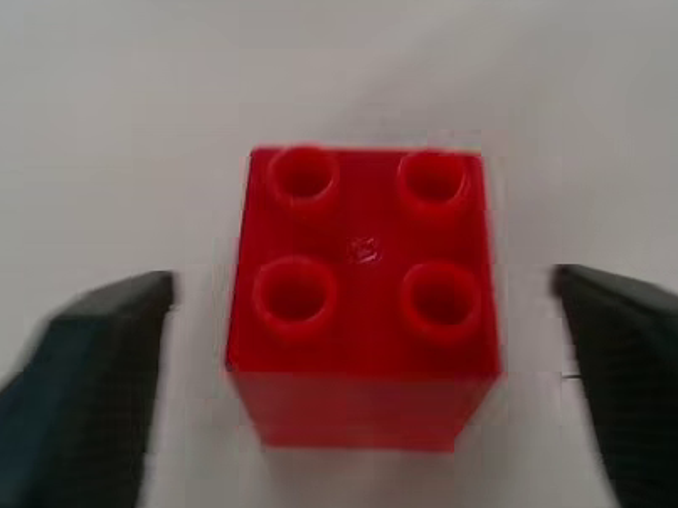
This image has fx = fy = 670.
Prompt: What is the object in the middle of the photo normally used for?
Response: It is a toy building block, used for joining with other blocks to build things.

Prompt: Determine the additional camera distance of the point at [342, 492] over the point at [9, 386]. Roughly is fine. Don't use digits.
Response: five centimetres

Prompt: What's the range from the camera to the point at [307, 246]? Roughly is fine. Don't use digits.
Response: ten centimetres

Prompt: Tell me the distance from the viewpoint to the red cube @ [364, 293]. Roughly is fine. Don't use digits.
Response: nine centimetres

Prompt: In three-dimensional space, how far apart are the red cube @ [364, 293] and the point at [9, 386]? Roughly is fine. Don't use digits.
Response: five centimetres

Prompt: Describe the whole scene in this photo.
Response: A red plastic toy block with four hollow round studs on top sits in the middle of a plain, pale surface. Two blurry dark gripper fingers reach in from the left and right edges, with the block between them.

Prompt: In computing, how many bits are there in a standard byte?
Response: There are eight bits in a standard byte.

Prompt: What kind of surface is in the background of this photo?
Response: A plain, pale grey or white surface

